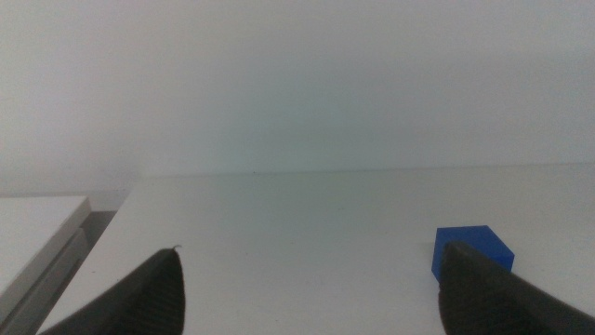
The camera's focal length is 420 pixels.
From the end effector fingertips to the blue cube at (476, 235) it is 321 mm.
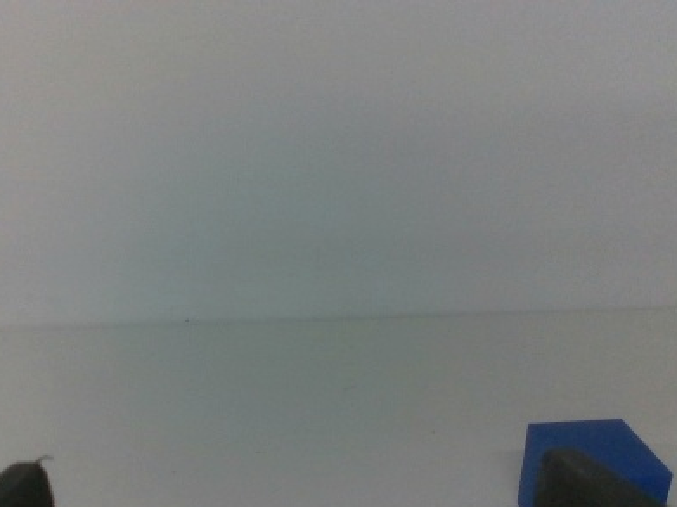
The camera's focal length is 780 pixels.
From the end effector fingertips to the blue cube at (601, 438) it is 321 mm.
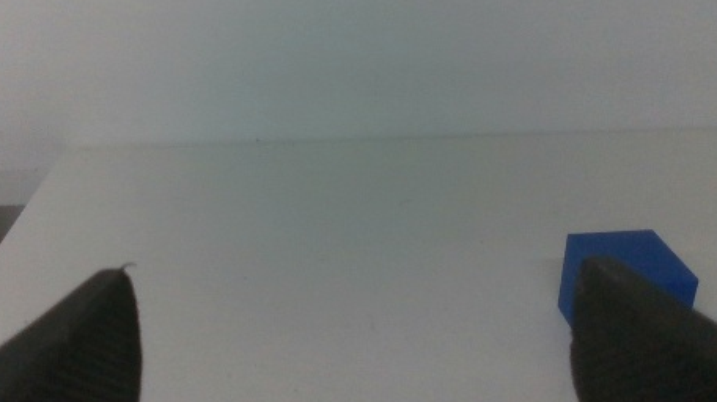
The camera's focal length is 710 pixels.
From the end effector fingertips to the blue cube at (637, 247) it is 322 mm.
